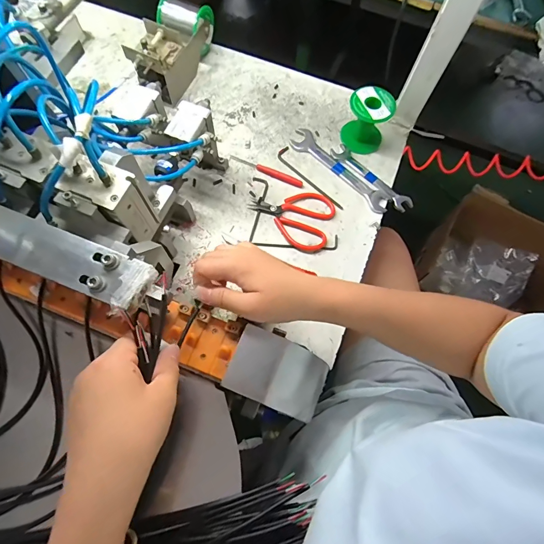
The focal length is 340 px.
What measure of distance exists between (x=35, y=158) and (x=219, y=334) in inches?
9.49

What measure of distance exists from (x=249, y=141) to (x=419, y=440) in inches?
19.37

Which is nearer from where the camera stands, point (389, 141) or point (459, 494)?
point (459, 494)

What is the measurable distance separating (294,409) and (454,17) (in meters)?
0.507

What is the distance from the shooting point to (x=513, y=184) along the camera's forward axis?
1.369 meters

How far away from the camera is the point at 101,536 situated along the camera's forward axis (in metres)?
0.199

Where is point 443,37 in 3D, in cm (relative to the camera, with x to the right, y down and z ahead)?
(22.9, -31.2, 45.5)

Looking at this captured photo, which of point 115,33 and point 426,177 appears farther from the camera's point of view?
point 426,177

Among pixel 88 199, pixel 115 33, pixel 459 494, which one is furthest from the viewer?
pixel 115 33

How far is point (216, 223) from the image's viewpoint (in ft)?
1.700

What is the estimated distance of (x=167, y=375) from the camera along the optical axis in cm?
26.8

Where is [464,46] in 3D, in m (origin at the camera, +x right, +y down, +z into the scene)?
(0.898, -1.048, 1.591)

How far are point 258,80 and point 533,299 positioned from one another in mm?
1103

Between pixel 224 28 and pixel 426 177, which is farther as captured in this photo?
pixel 224 28

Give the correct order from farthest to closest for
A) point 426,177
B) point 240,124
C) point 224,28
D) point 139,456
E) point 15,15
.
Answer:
point 224,28, point 426,177, point 240,124, point 15,15, point 139,456

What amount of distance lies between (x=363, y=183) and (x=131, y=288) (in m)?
0.416

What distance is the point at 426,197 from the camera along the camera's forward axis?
135.2cm

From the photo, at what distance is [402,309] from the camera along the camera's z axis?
0.313 meters

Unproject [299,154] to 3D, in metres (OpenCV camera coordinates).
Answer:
(0.045, -0.194, 0.564)

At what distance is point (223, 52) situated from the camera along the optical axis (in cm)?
63.8

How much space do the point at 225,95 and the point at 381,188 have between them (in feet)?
1.042

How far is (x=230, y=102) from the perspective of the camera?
0.599 m

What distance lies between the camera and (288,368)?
0.315 metres
